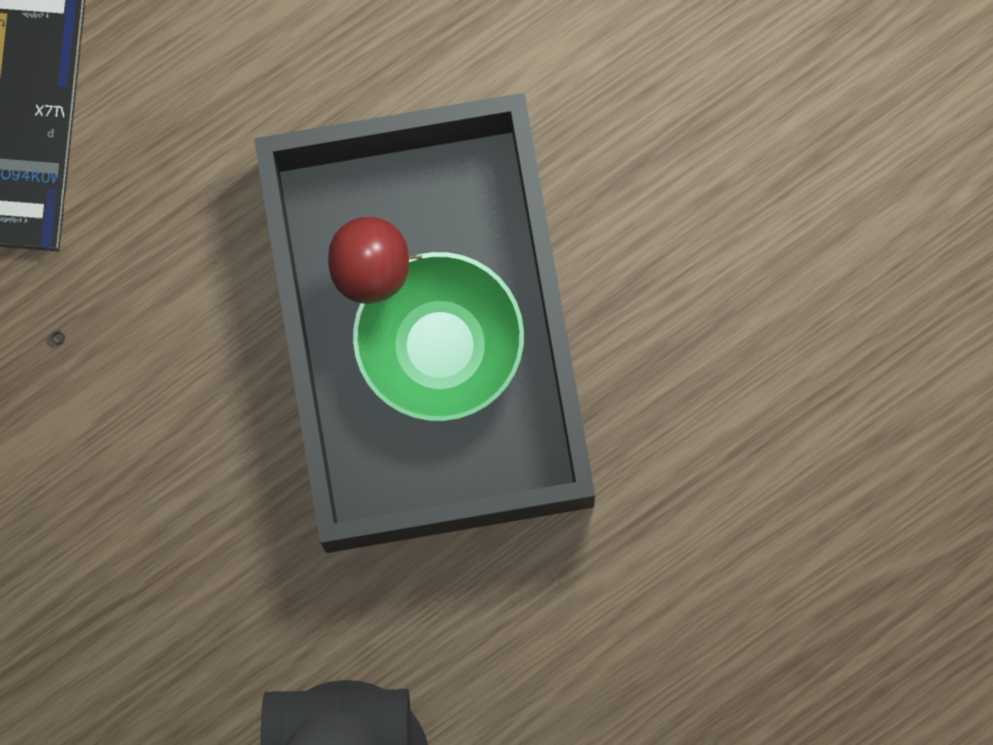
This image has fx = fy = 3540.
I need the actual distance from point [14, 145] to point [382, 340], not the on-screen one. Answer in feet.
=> 1.0 feet
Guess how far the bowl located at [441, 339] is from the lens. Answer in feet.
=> 8.6 feet
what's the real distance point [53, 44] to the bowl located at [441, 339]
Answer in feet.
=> 1.2 feet
